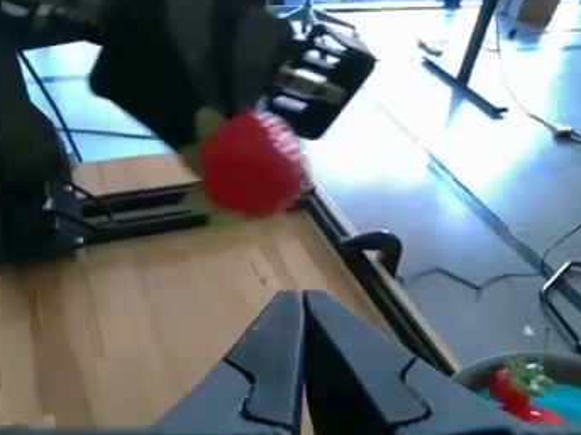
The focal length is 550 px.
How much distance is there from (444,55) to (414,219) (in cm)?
189.8

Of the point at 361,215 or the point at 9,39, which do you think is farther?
the point at 361,215

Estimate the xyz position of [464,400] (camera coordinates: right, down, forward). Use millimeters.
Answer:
(20, 21, 65)

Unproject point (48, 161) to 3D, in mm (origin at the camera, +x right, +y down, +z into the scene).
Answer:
(-264, -61, 579)

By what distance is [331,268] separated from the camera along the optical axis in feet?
2.26

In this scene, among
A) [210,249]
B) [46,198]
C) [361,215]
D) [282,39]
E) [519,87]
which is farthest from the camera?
[519,87]

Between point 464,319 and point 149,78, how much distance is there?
1.82 meters

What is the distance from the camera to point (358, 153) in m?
2.64

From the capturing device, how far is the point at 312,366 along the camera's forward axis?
8.9cm

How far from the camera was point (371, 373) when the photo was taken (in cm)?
7.1

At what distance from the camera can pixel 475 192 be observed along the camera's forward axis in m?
2.51

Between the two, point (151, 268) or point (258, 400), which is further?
point (151, 268)

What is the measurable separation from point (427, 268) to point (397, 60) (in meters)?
2.04

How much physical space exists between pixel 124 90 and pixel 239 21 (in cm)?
5.3

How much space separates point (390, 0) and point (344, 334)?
4.58 metres

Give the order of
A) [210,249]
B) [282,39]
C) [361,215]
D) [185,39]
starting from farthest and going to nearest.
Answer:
[361,215] → [210,249] → [282,39] → [185,39]

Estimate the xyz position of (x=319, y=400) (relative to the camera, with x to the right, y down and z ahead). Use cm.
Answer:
(0.4, 2.9, 8.9)

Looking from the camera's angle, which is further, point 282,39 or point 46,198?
point 46,198

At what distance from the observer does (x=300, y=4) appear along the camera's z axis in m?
3.69

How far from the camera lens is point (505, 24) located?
450.0 centimetres

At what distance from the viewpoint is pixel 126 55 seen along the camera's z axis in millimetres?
206

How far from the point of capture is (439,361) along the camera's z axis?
0.58 metres

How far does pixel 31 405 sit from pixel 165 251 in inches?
9.50
